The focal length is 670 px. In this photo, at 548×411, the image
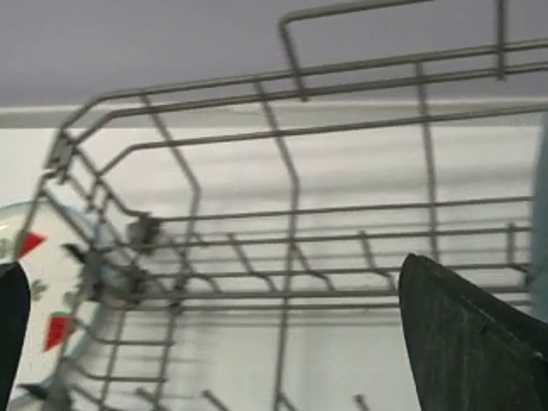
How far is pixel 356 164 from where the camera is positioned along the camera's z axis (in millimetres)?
587

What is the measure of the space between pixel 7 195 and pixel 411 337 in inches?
24.26

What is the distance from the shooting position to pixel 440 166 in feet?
1.85

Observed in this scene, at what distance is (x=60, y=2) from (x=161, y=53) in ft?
0.34

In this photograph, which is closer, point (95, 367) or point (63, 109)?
point (95, 367)

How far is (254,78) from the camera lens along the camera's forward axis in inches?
17.91

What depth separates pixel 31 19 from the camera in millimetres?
626

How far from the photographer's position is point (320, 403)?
0.48 meters

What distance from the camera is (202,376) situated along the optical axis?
51.4 centimetres

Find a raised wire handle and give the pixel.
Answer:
(389, 14)

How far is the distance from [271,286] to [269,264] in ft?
0.09

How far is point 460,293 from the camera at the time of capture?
120 mm

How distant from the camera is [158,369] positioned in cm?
52.6

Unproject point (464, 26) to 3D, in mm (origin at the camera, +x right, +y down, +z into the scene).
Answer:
(150, -142, 531)

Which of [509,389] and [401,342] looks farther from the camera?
[401,342]

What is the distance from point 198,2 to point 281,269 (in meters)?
0.24

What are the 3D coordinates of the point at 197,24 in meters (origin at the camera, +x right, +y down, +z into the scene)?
(-0.069, -0.161, 0.587)

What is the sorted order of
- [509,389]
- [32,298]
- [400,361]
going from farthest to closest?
[32,298], [400,361], [509,389]
